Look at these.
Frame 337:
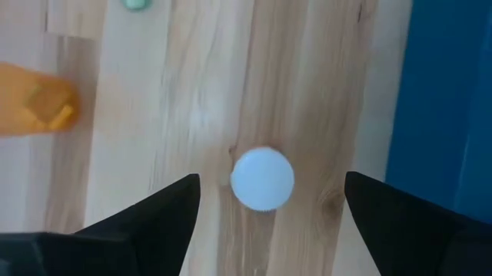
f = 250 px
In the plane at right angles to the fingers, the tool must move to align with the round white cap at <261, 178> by 0.5 centimetres to the left and 0.8 centimetres up.
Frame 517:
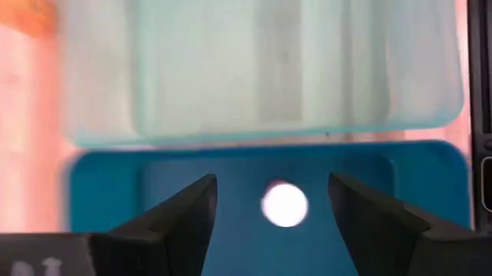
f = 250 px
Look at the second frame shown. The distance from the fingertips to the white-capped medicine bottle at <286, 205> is 5.3 centimetres.
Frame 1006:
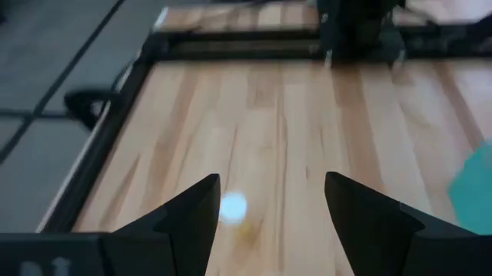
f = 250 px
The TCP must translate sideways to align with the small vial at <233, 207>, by 2.8 centimetres to the left.
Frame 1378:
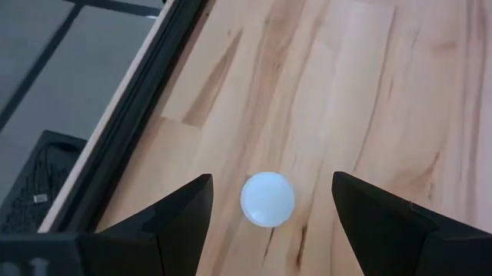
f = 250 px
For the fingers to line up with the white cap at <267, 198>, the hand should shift 0.1 centimetres to the left.
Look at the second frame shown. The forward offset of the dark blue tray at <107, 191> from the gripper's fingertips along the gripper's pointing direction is 6.8 centimetres.
